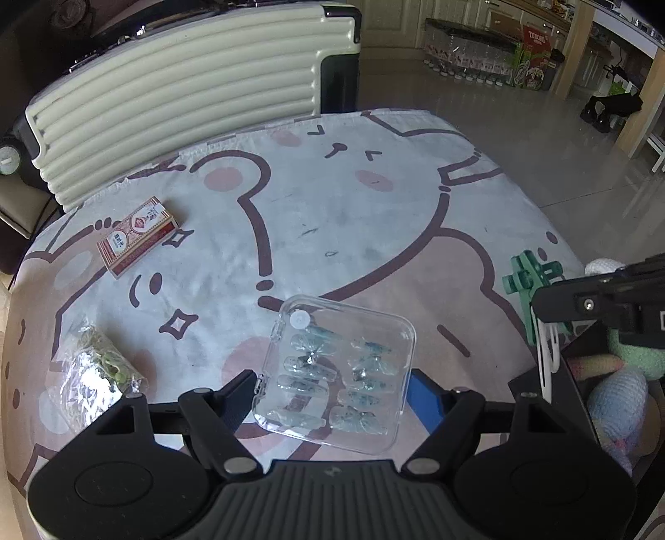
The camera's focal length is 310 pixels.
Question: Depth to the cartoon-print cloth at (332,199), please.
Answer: roughly 12.1 inches

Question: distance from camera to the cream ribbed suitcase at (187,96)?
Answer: roughly 11.5 inches

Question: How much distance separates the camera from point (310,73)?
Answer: roughly 13.1 inches

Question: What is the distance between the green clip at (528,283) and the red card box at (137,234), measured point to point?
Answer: roughly 13.3 inches

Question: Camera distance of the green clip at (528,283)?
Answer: roughly 5.7 inches

